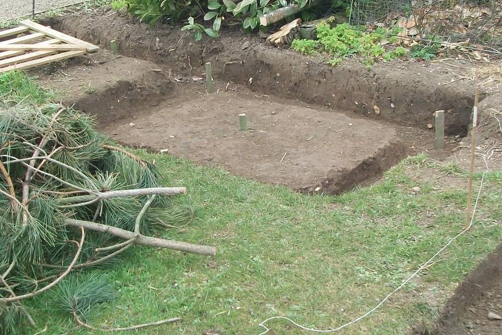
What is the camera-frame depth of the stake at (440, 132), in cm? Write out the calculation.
Edge pixels: (439, 109), (439, 149)
True size across the view ≈ 24.0 cm
Size in the image = 149 - 109 = 40 px
Focal length ≈ 810 px
Depth = focal length * true size / size in the image = 810 * 24.0 / 40 = 486.0 cm
